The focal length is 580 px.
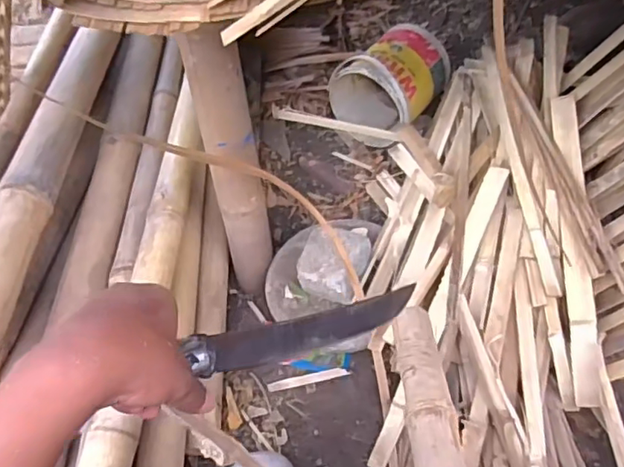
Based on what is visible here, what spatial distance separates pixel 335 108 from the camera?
1.203m

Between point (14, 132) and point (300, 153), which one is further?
point (300, 153)

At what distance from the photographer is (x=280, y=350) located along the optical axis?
486mm

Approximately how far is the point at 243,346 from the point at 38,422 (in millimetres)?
197

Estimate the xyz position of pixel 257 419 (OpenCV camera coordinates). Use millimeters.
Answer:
(-85, 288, 885)

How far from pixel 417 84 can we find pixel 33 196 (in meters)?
0.712

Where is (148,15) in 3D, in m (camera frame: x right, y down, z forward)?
(-0.127, -0.169, 0.448)

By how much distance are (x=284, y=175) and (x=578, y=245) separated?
58.3cm

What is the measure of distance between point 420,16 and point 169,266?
0.942 meters

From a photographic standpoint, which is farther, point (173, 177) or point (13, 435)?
point (173, 177)

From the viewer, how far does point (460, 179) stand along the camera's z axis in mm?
895

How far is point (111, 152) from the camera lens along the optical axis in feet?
3.378

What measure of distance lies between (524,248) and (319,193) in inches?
17.01

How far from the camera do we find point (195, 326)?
0.927m

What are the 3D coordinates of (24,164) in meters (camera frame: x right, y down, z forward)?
(-0.448, -0.107, 0.892)

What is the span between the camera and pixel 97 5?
443 mm

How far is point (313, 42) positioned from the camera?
1.350 metres

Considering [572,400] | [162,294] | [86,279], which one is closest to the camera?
[162,294]

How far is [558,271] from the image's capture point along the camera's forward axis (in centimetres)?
81.9

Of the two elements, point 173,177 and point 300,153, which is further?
point 300,153

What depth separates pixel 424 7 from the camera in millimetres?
1458

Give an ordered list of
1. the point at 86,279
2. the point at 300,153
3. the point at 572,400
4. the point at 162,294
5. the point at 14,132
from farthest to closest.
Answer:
the point at 300,153 > the point at 14,132 > the point at 86,279 > the point at 572,400 > the point at 162,294

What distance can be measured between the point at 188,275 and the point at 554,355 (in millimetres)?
560
